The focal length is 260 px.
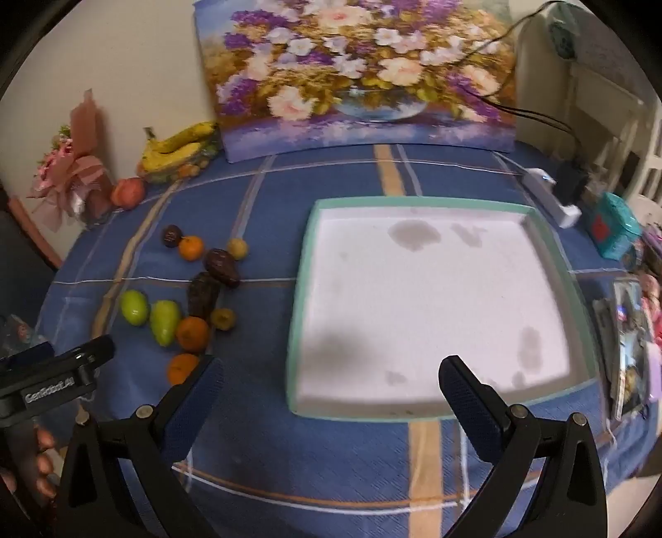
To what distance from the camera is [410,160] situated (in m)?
0.366

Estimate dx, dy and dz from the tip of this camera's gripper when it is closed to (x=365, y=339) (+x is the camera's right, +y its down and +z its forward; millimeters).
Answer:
(30, 13, 90)

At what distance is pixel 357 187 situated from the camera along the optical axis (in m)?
0.332

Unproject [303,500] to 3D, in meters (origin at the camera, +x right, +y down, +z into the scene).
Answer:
(-0.021, 0.170, 0.145)

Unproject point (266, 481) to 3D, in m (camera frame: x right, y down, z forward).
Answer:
(-0.052, 0.161, 0.156)

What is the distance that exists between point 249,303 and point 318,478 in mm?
183

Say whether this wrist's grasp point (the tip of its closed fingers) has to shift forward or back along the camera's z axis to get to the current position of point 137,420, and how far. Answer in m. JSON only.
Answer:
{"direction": "back", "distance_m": 0.077}

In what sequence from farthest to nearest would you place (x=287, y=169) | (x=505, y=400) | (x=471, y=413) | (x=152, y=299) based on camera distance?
(x=287, y=169) → (x=152, y=299) → (x=505, y=400) → (x=471, y=413)

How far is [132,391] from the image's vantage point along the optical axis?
0.209m

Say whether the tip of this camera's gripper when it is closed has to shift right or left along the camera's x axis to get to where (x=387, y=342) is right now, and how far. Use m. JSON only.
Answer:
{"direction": "right", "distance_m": 0.049}

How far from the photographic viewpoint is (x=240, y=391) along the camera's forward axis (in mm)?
205

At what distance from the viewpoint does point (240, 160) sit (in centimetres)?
45.0

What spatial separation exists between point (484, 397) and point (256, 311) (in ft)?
0.734

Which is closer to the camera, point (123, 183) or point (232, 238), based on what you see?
point (232, 238)

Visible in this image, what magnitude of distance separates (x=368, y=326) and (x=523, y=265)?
20.1 centimetres

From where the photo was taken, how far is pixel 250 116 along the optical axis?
38.5cm

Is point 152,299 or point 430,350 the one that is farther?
point 152,299

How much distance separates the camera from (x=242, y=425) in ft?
0.615

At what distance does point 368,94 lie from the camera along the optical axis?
34.8 centimetres

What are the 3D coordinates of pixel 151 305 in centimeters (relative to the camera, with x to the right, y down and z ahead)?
(-23.7, 2.9, 27.5)

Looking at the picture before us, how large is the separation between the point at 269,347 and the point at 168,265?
0.689ft

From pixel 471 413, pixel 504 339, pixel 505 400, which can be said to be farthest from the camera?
pixel 504 339

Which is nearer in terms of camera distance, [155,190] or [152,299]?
[152,299]

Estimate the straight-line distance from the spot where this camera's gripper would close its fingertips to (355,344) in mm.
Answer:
93

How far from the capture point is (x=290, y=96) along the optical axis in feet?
1.172

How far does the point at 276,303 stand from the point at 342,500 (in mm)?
195

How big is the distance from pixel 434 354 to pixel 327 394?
98 mm
